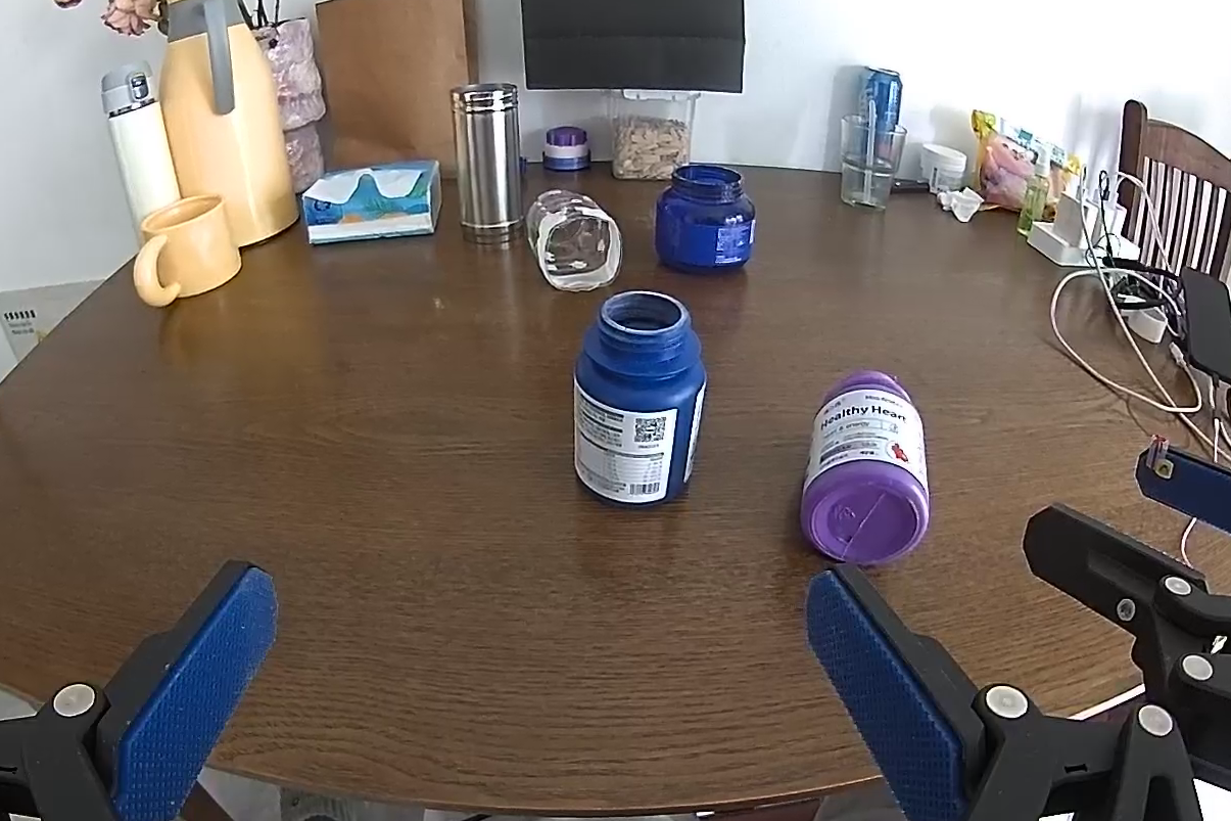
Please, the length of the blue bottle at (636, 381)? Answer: Approximately 10 centimetres.
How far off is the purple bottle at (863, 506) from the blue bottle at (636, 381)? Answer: Approximately 12 centimetres.
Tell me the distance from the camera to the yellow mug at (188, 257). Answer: Approximately 52 centimetres.
